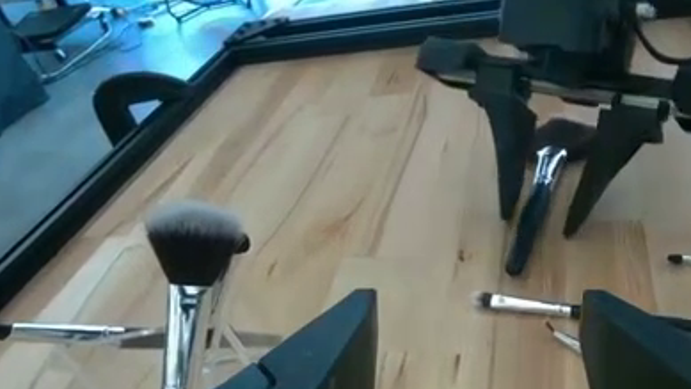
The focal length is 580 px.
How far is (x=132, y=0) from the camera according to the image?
4463 mm

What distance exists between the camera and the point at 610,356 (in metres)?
0.09

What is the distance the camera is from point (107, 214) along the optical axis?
0.49 metres

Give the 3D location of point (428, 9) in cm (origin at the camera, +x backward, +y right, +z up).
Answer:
(-63.8, 9.4, 20.4)

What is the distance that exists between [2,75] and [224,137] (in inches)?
129.40

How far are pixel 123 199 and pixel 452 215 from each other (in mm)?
281

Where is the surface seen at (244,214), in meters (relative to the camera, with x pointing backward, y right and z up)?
(-0.431, -0.071, -0.015)

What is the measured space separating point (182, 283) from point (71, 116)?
335.5 centimetres

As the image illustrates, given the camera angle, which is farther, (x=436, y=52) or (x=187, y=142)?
(x=187, y=142)

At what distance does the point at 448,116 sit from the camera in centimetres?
46.9

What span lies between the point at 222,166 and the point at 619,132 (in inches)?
12.81

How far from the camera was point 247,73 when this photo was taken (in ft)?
2.18

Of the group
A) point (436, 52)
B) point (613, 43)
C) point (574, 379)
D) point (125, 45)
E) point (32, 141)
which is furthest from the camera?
point (125, 45)

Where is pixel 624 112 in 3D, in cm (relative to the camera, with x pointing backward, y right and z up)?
(-27.8, 14.2, 4.2)

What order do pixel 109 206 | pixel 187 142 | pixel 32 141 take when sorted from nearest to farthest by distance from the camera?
pixel 109 206
pixel 187 142
pixel 32 141

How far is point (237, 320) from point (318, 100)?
10.80 inches

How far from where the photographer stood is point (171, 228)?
19.1 cm

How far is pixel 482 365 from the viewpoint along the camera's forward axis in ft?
0.87

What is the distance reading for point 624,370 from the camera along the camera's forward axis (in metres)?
0.08

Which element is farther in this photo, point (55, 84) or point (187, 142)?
point (55, 84)

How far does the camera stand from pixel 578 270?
0.964 ft

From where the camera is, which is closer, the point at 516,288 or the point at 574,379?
the point at 574,379

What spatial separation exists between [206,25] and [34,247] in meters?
3.77
